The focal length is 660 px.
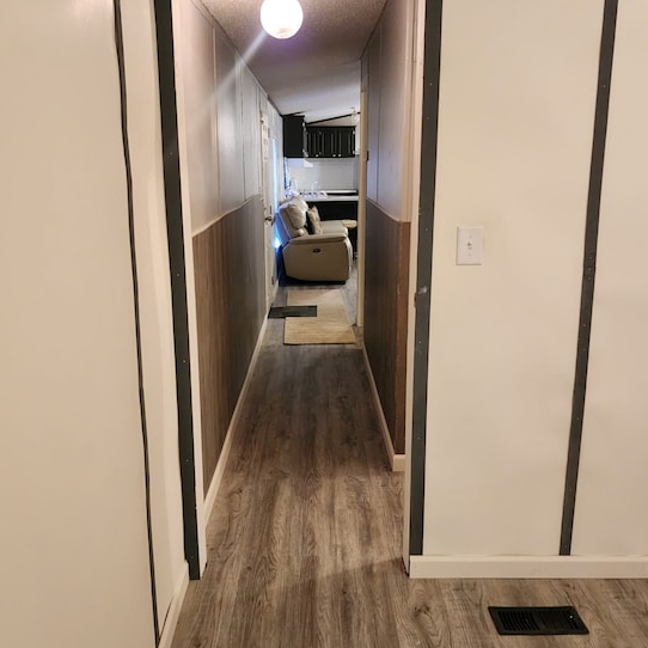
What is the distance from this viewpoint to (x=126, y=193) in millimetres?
1619

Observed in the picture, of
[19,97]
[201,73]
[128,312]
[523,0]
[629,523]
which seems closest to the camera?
[19,97]

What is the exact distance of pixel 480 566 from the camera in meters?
2.39

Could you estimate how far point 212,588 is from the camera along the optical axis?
232 cm

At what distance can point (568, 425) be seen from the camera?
2278mm

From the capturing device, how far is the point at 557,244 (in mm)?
2130

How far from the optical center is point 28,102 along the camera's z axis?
1.06 meters

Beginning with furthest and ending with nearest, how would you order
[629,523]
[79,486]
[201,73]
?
[201,73], [629,523], [79,486]

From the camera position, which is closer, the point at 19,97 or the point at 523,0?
the point at 19,97

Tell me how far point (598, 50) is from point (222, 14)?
73.2 inches

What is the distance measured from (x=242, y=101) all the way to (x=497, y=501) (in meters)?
3.11

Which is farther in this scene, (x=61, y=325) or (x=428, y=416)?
(x=428, y=416)

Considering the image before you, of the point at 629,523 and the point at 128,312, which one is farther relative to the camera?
the point at 629,523

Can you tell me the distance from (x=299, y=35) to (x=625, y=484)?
2.81m

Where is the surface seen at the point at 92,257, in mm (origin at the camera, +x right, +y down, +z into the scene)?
(-482, -138, 1370)

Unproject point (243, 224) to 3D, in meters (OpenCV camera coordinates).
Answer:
(-0.52, -0.65, 4.28)

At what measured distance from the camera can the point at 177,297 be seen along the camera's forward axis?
213 cm

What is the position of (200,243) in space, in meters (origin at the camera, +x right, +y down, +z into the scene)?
(-0.49, -0.32, 2.62)

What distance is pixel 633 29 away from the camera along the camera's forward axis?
1.98 m

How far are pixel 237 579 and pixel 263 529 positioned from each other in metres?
0.34

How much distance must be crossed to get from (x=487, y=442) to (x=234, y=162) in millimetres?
2429

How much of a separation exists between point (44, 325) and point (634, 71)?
5.99ft

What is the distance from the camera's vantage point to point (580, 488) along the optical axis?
91.8 inches
